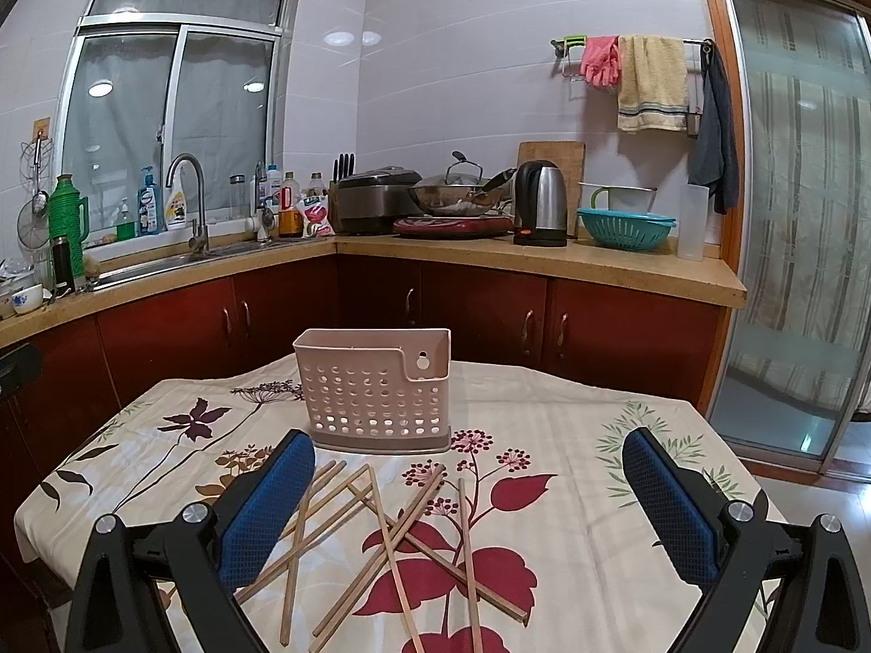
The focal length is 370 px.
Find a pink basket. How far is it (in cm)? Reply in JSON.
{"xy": [376, 387], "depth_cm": 42.0}
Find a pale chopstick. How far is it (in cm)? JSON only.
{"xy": [463, 504], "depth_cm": 37.1}
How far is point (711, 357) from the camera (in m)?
0.643
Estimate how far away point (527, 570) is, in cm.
28.6
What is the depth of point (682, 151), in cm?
99.2
